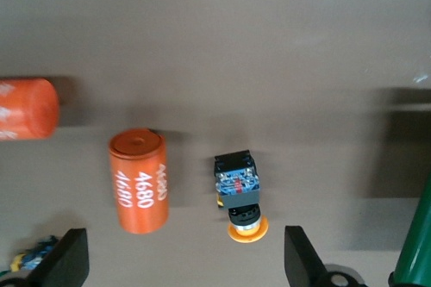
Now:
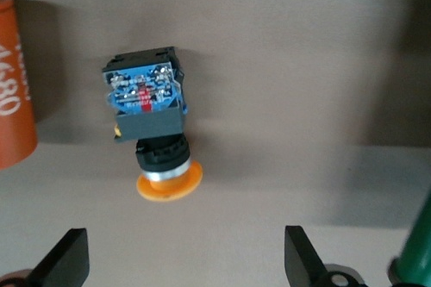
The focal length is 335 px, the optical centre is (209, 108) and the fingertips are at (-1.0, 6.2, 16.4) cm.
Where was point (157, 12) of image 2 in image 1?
[238, 132]
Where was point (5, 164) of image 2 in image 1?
[159, 225]
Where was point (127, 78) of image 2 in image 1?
[229, 176]
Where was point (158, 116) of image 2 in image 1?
[245, 195]
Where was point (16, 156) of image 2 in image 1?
[163, 220]
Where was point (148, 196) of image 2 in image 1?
[237, 240]
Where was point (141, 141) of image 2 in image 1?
[234, 208]
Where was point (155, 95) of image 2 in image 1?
[244, 184]
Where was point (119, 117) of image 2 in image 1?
[222, 196]
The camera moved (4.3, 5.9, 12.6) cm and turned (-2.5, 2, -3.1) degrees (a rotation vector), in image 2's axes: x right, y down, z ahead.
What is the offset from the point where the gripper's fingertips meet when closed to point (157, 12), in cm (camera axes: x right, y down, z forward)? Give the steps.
In image 1: (238, 132)
Lens distortion: small
Corrected for the turn = (238, 132) rotated by (2.5, -2, 3.1) degrees = (225, 119)
Parallax in y = 119 − 12 = 107 px
Pixels from centre = 119 − 108 = 11 px
Depth = (focal length × move down − pixels from centre × move ahead) ÷ parallax = (335 × 5.9 − 11 × 12.6) ÷ 107 = (1976.5 − 138.6) ÷ 107 = 1837.9 ÷ 107 = 17.2 cm
Right of the camera = (x − centre x) × depth ÷ focal length = (157 − 209) × 17.2 ÷ 335 = -2.7 cm
Down from the camera = (y − centre y) × depth ÷ focal length = (12 − 108) × 17.2 ÷ 335 = -4.9 cm
From the fingertips = (right, down, depth) − fingertips = (-2.7, -4.9, 17.2) − (-1.0, 6.2, 16.4) = (-1.7, -11.1, 0.8) cm
Between the fingers? no
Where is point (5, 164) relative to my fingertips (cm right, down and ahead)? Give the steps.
In image 1: (159, 225)
Lens distortion: small
Corrected for the turn = (159, 225) rotated by (2.5, -2, 3.1) degrees = (142, 206)
Parallax in x = 142 − 5 = 137 px
Pixels from centre = 142 − 209 = -67 px
Depth = (focal length × move right − pixels from centre × move ahead) ÷ parallax = (335 × 4.3 − (-67) × 12.6) ÷ 137 = (1440.5 − (-844.2)) ÷ 137 = 2284.7 ÷ 137 = 16.7 cm
Right of the camera = (x − centre x) × depth ÷ focal length = (5 − 209) × 16.7 ÷ 335 = -10.2 cm
Down from the camera = (y − centre y) × depth ÷ focal length = (164 − 108) × 16.7 ÷ 335 = 2.8 cm
From the fingertips = (right, down, depth) − fingertips = (-10.2, 2.8, 16.7) − (-1.0, 6.2, 16.4) = (-9.2, -3.4, 0.3) cm
Between the fingers? no
